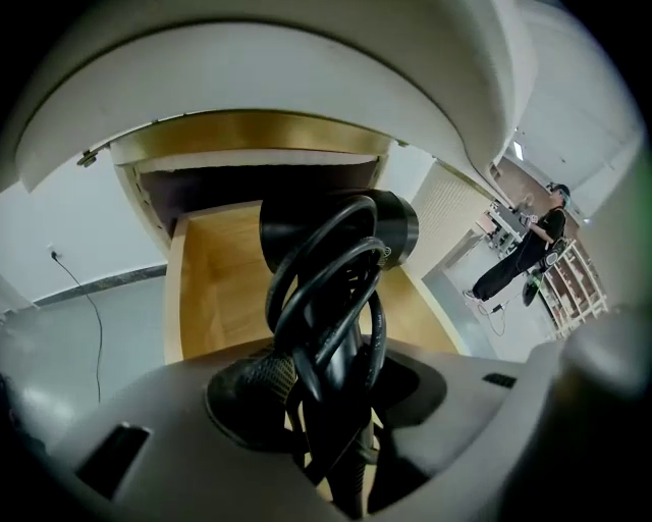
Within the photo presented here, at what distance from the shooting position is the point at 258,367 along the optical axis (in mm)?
62

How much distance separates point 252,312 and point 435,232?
68.1 centimetres

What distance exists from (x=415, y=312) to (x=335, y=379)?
0.115 meters

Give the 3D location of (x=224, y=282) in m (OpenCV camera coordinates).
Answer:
(-0.141, 0.028, 0.195)

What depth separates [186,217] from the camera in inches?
5.19

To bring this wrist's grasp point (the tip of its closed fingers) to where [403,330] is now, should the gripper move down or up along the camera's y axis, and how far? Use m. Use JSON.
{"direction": "down", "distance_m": 0.027}

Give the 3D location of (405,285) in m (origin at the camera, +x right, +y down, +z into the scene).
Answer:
(0.084, 0.024, 0.148)

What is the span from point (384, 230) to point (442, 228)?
1.938ft

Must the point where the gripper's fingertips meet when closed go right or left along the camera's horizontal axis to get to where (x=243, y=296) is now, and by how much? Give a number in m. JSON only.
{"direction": "left", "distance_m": 0.117}

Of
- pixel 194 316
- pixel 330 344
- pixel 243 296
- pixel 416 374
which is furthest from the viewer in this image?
pixel 243 296

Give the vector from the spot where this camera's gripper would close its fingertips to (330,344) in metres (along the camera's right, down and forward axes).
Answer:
(-0.005, -0.012, -0.036)

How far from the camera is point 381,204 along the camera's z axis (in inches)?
4.58

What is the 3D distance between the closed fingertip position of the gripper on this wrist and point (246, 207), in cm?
15.8

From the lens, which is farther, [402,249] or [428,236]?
[428,236]

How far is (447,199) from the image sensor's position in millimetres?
448

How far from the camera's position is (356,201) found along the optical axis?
0.280 feet

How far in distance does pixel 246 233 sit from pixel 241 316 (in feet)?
0.346

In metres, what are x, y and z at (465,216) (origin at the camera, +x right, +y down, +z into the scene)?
(0.518, -0.171, 0.440)

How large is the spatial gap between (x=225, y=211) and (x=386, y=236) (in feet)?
0.541

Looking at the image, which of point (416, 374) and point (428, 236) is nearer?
point (416, 374)

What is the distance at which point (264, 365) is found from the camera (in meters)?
0.066

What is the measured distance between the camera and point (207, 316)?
134 mm

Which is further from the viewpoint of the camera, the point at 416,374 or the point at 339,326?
the point at 339,326

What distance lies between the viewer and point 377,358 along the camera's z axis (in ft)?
0.228

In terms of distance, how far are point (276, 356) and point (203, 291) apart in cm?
12.5

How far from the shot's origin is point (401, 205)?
4.64 inches

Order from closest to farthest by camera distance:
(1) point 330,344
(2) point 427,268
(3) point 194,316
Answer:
1. (1) point 330,344
2. (3) point 194,316
3. (2) point 427,268
